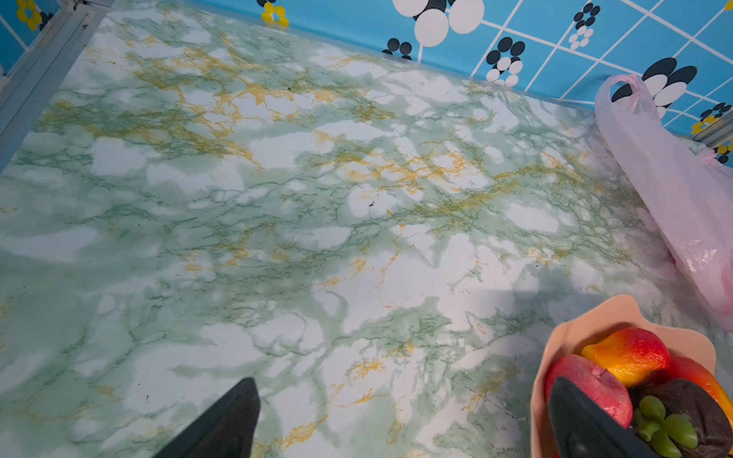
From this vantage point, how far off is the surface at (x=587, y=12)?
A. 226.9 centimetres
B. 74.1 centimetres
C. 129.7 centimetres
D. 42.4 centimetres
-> D
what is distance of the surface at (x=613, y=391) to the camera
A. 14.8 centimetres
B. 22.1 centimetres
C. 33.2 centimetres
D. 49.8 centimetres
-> B
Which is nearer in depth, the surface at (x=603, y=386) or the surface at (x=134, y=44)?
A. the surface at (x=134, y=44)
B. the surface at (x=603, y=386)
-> B
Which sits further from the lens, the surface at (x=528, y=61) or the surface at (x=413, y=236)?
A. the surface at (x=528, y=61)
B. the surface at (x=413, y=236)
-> A
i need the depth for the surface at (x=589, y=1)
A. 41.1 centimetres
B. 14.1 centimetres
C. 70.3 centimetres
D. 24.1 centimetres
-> A
